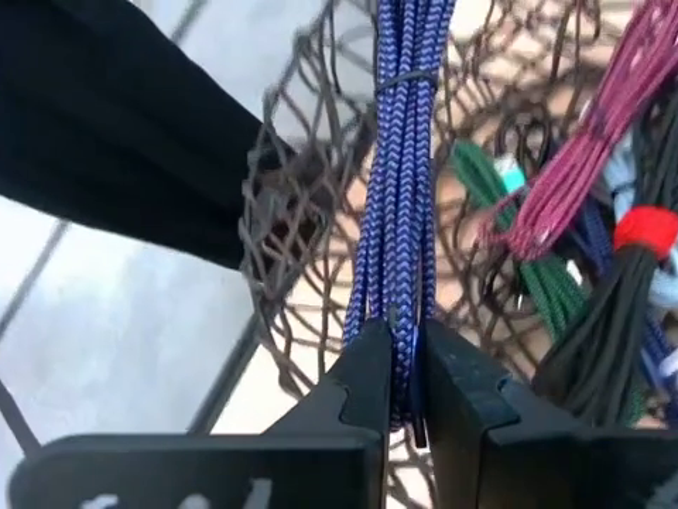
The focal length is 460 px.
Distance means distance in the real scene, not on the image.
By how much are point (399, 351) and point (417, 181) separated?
0.04 metres

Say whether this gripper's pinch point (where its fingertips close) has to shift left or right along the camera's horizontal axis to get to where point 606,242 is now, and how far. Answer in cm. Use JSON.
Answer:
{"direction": "right", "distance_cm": 11.1}

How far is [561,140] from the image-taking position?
0.27m

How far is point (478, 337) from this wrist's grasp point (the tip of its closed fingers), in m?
0.17

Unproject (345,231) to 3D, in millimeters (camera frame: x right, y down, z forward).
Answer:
(5, -17, 331)

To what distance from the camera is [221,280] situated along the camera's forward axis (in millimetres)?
1562

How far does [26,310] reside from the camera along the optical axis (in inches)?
81.69

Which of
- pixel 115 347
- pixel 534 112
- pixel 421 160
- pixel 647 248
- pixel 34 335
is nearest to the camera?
pixel 421 160

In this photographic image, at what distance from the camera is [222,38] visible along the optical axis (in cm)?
190.3

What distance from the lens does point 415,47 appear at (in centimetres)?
11.7

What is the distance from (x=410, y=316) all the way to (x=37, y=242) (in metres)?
2.52

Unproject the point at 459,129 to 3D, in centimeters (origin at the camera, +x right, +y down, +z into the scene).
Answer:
(8.4, -8.7, 31.4)

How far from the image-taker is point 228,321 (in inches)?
58.67

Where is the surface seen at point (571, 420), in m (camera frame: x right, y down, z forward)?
(0.031, 0.022, 0.059)

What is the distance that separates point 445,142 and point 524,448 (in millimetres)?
287

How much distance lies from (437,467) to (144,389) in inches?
66.08

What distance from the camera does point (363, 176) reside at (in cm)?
33.8

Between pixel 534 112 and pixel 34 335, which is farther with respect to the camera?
pixel 34 335

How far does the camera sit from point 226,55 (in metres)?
1.86

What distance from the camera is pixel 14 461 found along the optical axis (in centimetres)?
177.1

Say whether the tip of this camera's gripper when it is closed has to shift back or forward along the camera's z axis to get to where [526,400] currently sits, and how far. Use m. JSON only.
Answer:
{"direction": "back", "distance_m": 0.044}

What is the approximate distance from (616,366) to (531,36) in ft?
0.79

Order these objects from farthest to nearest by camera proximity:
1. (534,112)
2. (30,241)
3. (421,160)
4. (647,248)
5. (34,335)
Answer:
(30,241), (34,335), (534,112), (647,248), (421,160)

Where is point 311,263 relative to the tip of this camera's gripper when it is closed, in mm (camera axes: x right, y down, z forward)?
(-35, -13, 223)

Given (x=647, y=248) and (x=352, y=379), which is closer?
(x=352, y=379)

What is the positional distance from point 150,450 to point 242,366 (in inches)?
12.63
